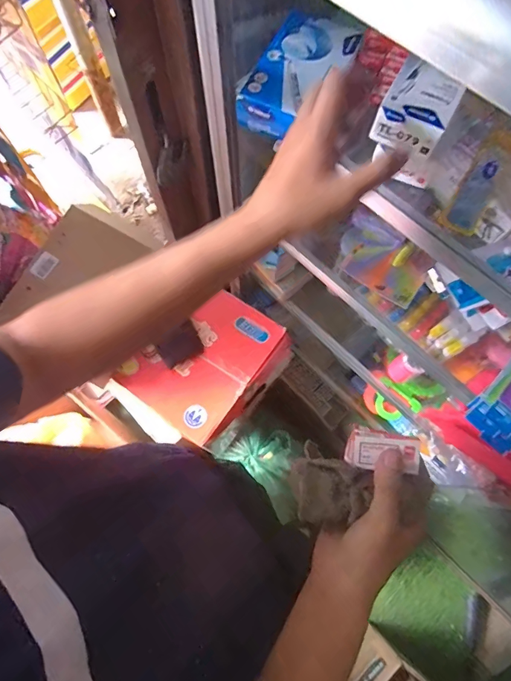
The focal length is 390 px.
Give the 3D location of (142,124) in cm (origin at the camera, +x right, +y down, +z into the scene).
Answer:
(-19.0, -36.4, 66.2)

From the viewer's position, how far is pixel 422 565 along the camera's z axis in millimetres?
1260

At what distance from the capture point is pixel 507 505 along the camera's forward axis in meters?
0.65

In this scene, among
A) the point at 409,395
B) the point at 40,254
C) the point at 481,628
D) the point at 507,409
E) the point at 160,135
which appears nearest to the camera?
the point at 507,409

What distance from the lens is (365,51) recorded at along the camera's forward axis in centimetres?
43.4

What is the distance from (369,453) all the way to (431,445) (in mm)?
624

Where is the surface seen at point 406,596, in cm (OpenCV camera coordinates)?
(48.0, 81.1, 124.4)

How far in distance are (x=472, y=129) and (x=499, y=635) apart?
1382 mm

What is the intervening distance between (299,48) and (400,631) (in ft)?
4.99

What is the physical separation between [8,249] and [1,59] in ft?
2.66

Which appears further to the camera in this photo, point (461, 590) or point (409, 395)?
point (461, 590)

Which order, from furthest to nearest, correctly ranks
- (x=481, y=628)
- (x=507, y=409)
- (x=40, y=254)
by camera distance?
(x=481, y=628) → (x=40, y=254) → (x=507, y=409)

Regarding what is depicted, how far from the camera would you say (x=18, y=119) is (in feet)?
3.61

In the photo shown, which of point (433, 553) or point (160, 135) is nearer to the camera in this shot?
point (160, 135)

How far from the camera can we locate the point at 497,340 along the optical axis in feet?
2.32

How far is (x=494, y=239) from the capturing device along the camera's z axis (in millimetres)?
607

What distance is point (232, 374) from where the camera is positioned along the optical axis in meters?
0.80

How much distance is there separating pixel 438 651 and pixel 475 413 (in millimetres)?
1119

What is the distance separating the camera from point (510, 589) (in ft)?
4.12

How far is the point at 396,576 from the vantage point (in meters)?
1.27

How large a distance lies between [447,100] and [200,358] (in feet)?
1.99

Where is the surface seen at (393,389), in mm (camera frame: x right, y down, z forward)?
(321, 113, 913)

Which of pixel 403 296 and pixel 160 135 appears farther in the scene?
pixel 160 135
